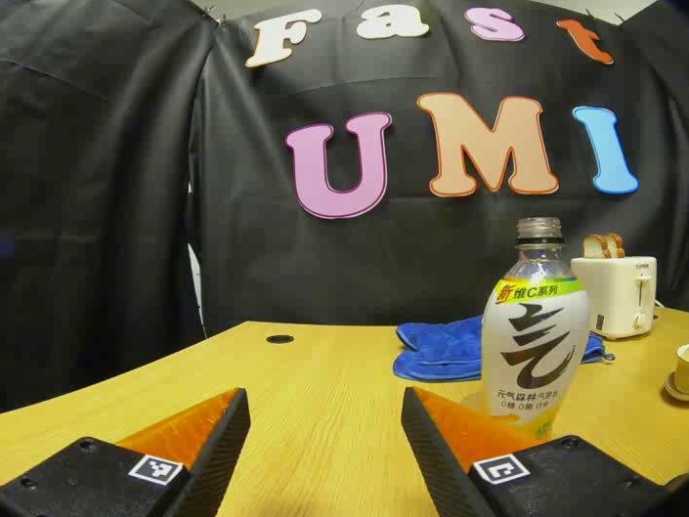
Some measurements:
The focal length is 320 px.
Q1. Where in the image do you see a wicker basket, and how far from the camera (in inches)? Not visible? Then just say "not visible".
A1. not visible

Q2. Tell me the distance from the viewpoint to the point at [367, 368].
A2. ~17.9 inches

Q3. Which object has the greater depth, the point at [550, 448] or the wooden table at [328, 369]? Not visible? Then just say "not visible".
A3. The wooden table at [328, 369]

